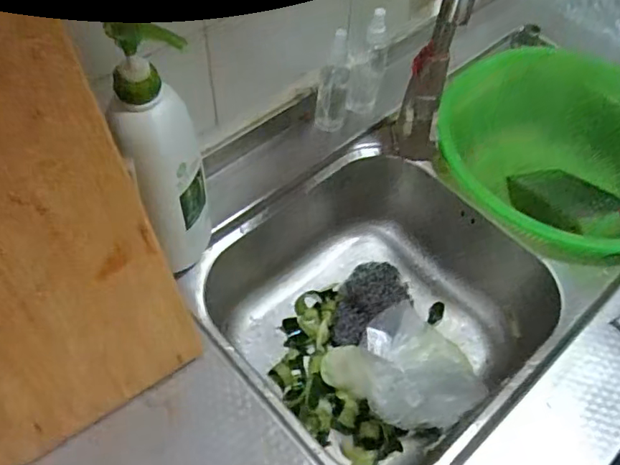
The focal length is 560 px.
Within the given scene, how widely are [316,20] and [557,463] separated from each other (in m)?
0.568

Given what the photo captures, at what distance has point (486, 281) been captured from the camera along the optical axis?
2.628 feet

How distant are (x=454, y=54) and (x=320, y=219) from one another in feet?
1.345

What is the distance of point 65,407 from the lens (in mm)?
512

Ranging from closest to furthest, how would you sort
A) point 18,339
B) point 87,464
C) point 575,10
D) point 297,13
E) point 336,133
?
point 18,339
point 87,464
point 297,13
point 336,133
point 575,10

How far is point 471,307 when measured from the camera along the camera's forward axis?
81.5 cm

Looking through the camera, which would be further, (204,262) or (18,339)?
(204,262)

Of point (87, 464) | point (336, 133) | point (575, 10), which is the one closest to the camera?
point (87, 464)

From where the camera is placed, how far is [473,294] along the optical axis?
813 mm

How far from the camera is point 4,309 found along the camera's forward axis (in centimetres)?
43.1

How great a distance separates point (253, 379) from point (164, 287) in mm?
150

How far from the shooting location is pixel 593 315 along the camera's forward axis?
25.20 inches

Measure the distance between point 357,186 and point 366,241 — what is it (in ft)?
0.279

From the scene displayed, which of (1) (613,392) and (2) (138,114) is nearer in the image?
(2) (138,114)

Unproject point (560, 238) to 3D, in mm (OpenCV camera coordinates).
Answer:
(306, 8, 689)

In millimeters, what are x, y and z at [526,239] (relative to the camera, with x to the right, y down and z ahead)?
(267, 9, 696)

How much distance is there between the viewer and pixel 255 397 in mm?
569

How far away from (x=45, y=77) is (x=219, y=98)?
0.991 feet

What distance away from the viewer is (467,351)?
78.8 cm

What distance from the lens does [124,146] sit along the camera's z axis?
1.567ft

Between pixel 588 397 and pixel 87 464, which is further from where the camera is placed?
pixel 588 397

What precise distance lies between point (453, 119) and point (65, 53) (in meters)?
0.595

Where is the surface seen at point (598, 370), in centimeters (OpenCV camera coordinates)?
(31.3, 14.9, 61.1)
